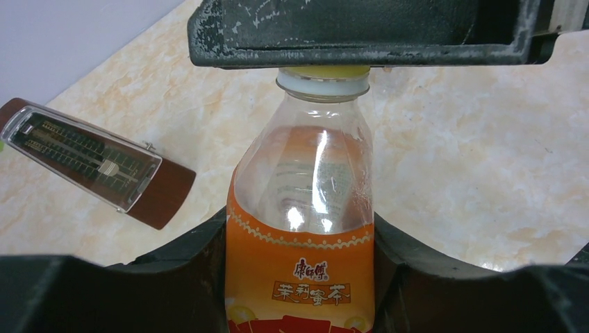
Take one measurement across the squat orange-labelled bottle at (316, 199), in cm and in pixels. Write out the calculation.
Real size ≈ 4.9 cm
Opposite edges: (227, 199), (371, 199)
Size in pixels = 371 - 227 = 144 px
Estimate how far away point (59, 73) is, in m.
0.536
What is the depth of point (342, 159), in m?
0.094
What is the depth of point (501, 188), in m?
0.337
